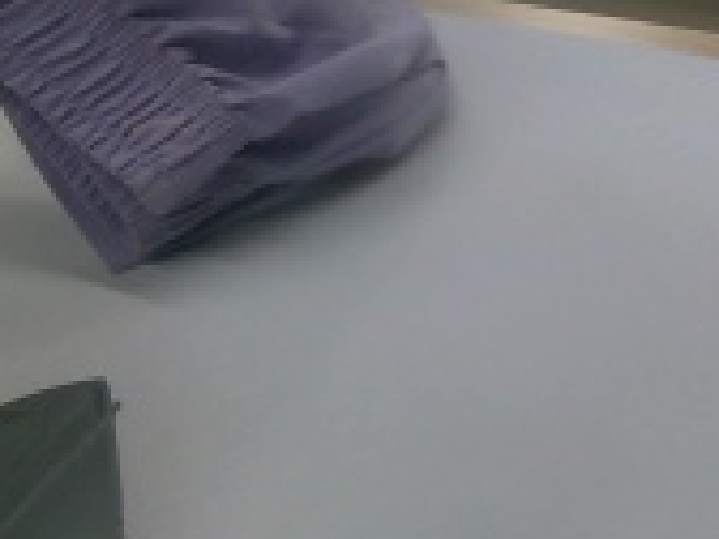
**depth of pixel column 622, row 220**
roughly 11.5 inches

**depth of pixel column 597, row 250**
roughly 11.0 inches

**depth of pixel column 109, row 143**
roughly 10.5 inches

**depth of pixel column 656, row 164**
roughly 12.8 inches

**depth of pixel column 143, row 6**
roughly 10.7 inches

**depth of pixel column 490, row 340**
roughly 9.6 inches

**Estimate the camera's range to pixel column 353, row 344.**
roughly 9.7 inches

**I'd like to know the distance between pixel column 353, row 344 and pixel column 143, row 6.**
roughly 4.4 inches

